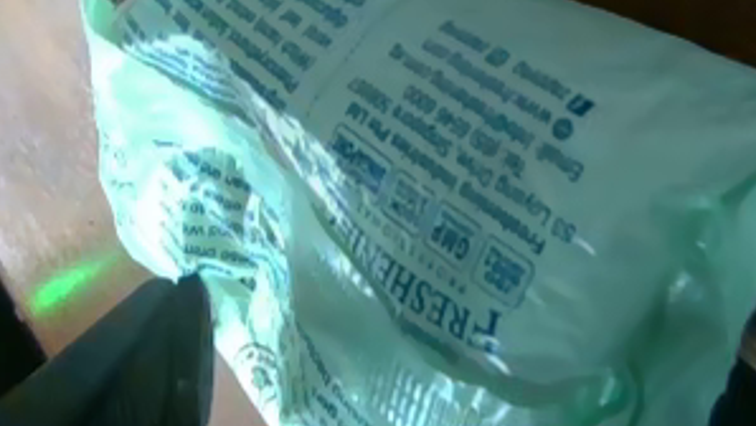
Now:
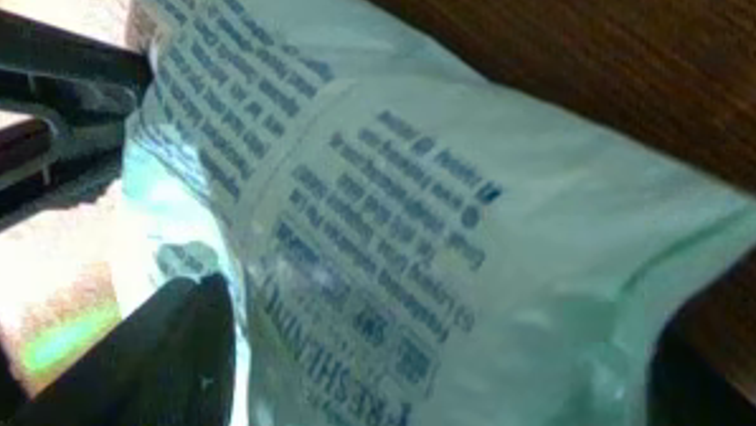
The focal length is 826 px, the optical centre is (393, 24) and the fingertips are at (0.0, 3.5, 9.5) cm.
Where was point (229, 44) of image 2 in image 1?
out of view
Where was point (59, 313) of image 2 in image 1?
[62, 249]
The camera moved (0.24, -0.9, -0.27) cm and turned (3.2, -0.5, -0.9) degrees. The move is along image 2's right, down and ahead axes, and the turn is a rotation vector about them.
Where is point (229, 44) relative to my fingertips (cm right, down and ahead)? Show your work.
Same point in image 1: out of view, so can't triangulate
Estimated depth: about 10.8 cm
Right of the camera = (x - centre x) * depth / focal length = (229 - 393) * 10.8 / 826 = -2.1 cm
Down from the camera = (y - centre y) * depth / focal length = (44 - 24) * 10.8 / 826 = 0.3 cm
Offset = (right, down, depth) - fingertips = (-2.1, 0.3, 10.8) - (0.0, 3.5, 9.5) = (-2.1, -3.2, 1.3) cm
Between the fingers? no
